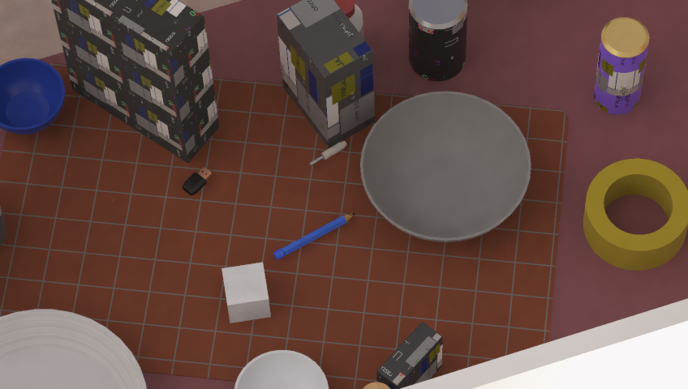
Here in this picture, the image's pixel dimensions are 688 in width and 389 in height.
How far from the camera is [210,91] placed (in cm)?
277.6

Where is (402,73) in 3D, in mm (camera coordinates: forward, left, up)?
(2888, -68, 141)

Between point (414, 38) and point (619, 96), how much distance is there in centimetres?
24.0

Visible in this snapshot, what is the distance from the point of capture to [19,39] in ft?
11.010

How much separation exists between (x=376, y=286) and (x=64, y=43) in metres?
0.443

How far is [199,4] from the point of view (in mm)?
3425

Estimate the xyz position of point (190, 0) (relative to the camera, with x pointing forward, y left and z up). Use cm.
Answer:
(340.8, 21.0, 26.6)

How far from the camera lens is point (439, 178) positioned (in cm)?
281.4

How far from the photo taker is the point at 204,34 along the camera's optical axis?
8.775ft

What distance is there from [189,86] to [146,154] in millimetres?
156

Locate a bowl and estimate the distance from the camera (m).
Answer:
(445, 166), 2.822 m

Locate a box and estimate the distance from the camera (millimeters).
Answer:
(143, 66), 2699 millimeters

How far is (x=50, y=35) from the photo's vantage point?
337.2 cm

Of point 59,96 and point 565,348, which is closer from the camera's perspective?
point 565,348

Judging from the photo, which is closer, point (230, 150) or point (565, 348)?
point (565, 348)

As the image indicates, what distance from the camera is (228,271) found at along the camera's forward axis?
8.922ft

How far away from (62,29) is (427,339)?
537 mm

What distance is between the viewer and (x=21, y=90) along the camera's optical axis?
2881 millimetres
